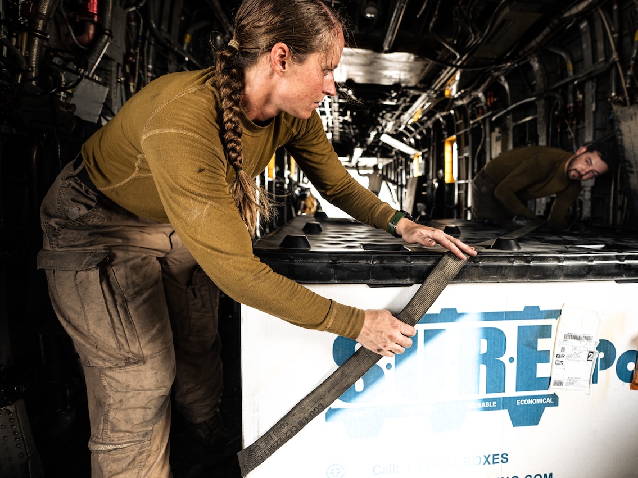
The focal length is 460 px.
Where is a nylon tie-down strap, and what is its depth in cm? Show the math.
Position in the image: (355, 363)
Edge pixels: (240, 469), (538, 221)
Size in pixels = √((538 - 240)² + (469 - 221)²) = 388 px
Actual size ≈ 82.5 cm
Distance = focal length · actual size / size in pixels = 460 · 82.5 / 388 = 97.8 cm
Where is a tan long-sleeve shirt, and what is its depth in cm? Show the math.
Position in the image: (199, 197)
Edge pixels: (120, 113), (361, 312)
Size in pixels = √((361 - 120)² + (312 - 113)²) = 313 px
Actual size ≈ 58.0 cm
Distance = focal length · actual size / size in pixels = 460 · 58.0 / 313 = 85.2 cm
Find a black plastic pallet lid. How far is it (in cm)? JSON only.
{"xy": [491, 262], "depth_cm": 102.5}
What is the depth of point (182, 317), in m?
1.417
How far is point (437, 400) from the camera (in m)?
1.049
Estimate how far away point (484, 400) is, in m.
1.060
